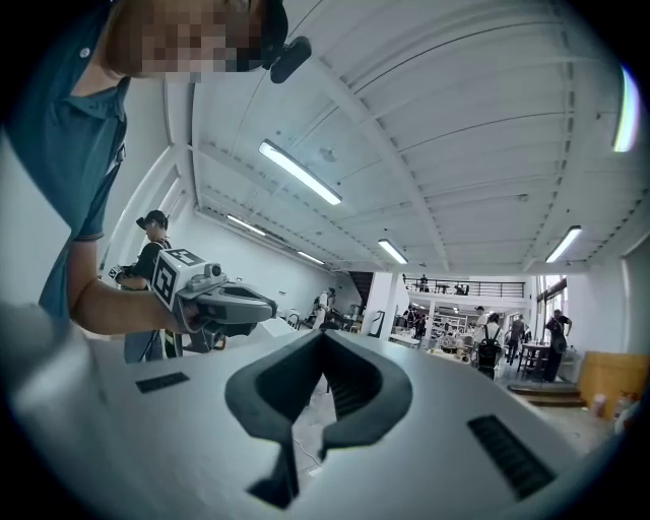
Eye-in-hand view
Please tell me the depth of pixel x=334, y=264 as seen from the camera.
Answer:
Roughly 5.34 m.
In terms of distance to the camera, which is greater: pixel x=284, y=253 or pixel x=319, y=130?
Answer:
Pixel x=284, y=253.
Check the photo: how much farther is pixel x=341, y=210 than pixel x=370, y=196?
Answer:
Roughly 0.58 m.
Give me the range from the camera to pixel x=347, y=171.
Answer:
Roughly 1.77 m.
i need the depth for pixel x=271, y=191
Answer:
Roughly 2.46 m.
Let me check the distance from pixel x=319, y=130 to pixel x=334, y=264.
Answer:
Roughly 4.32 m.
